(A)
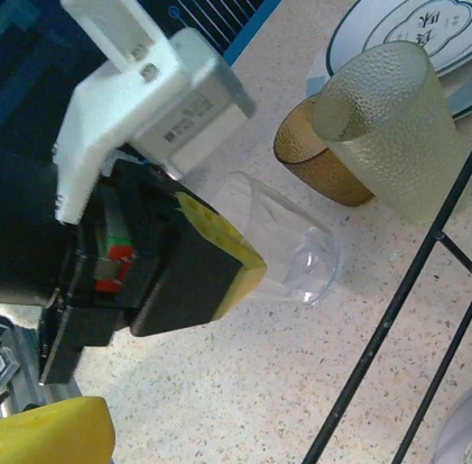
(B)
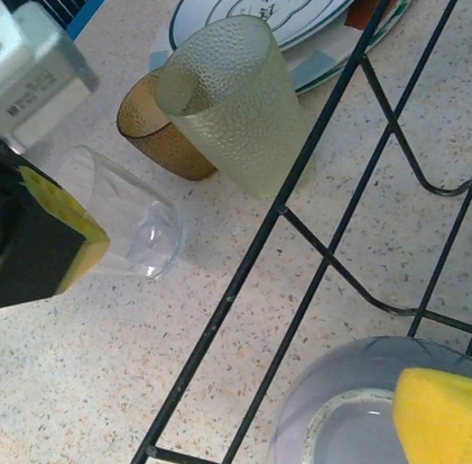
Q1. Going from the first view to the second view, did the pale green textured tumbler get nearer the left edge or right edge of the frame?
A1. Left edge.

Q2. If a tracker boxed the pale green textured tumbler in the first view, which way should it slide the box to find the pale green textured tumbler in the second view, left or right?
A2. Left.

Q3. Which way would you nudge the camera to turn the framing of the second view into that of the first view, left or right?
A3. Left.

